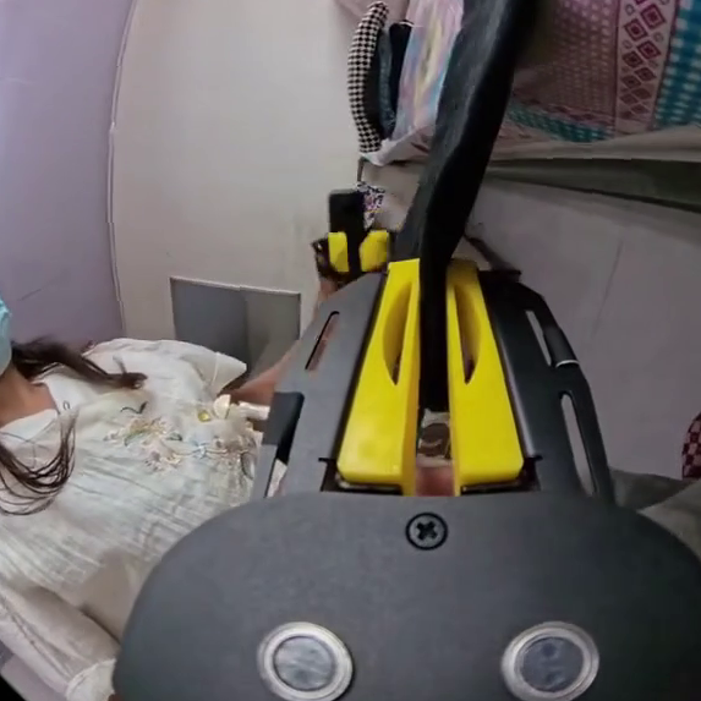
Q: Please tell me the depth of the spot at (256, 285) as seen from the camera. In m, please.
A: 3.094
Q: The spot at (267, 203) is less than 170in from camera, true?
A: Yes
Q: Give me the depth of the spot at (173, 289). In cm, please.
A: 318.8
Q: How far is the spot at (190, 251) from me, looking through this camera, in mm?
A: 2957
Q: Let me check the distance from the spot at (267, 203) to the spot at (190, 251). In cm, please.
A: 91.2
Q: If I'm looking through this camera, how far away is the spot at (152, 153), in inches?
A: 95.3
